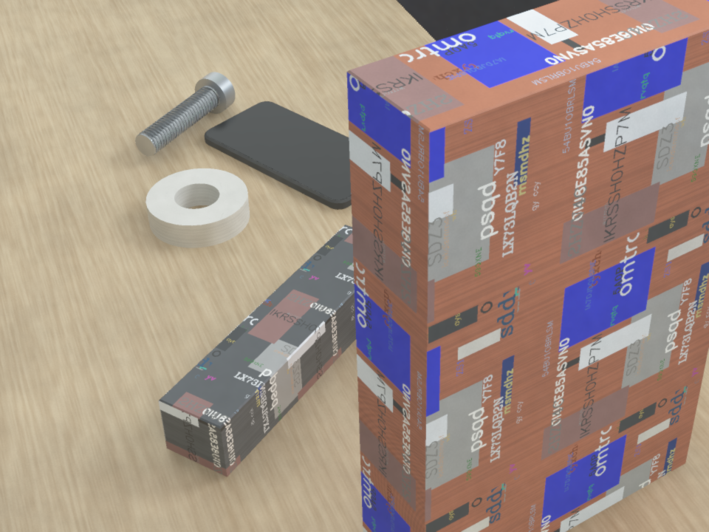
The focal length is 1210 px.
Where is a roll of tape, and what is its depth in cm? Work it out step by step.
Position in the image: (199, 222)
Edge pixels: (147, 215), (248, 200)
Size in pixels = √((248 − 147)² + (215 − 200)²) = 102 px
Actual size ≈ 7.0 cm
Depth = focal length × actual size ÷ size in pixels = 1210 × 7.0 ÷ 102 = 83.0 cm
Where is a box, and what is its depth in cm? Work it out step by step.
Position in the image: (265, 362)
Edge pixels: (243, 321), (308, 389)
Size in pixels = √((308 − 243)² + (389 − 321)²) = 94 px
Actual size ≈ 5.5 cm
Depth = focal length × actual size ÷ size in pixels = 1210 × 5.5 ÷ 94 = 70.8 cm
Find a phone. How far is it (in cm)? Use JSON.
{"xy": [289, 151], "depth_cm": 91.6}
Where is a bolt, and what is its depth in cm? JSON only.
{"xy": [187, 113], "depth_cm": 93.8}
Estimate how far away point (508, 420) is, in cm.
54.5
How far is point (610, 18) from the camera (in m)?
0.489
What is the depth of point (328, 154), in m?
0.910
